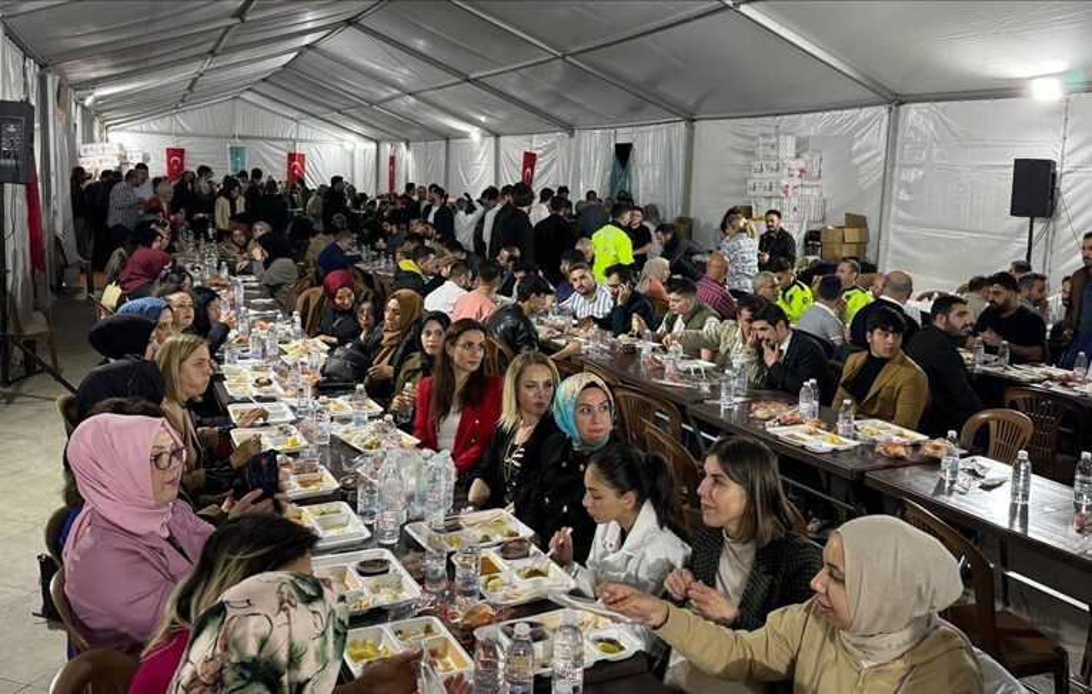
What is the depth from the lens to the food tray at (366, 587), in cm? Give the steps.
Edge pixels: (313, 559), (419, 596)
Physical size across the line of sight ~ 35.2 cm
Size in the image = sqrt((419 - 313)**2 + (596 - 559)**2) = 112 px
Focal length ~ 930 px
Depth = focal length * physical size / size in the image = 930 * 35.2 / 112 = 292.3 cm
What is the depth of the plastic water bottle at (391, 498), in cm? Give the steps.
Edge pixels: (392, 451), (385, 546)
Physical size across the line of sight ~ 34.8 cm
Size in the image = sqrt((392 - 385)**2 + (546 - 451)**2) = 95 px
Depth = focal length * physical size / size in the image = 930 * 34.8 / 95 = 340.7 cm
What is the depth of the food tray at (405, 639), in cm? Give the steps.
Edge pixels: (343, 656), (470, 656)
Physical size across the line of sight ~ 34.5 cm
Size in the image = 470 - 343 = 127 px
Depth = focal length * physical size / size in the image = 930 * 34.5 / 127 = 252.6 cm
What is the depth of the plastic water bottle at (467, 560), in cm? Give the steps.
Edge pixels: (467, 529), (467, 600)
Physical size across the line of sight ~ 22.0 cm
Size in the image = 600 - 529 = 71 px
Depth = focal length * physical size / size in the image = 930 * 22.0 / 71 = 288.2 cm
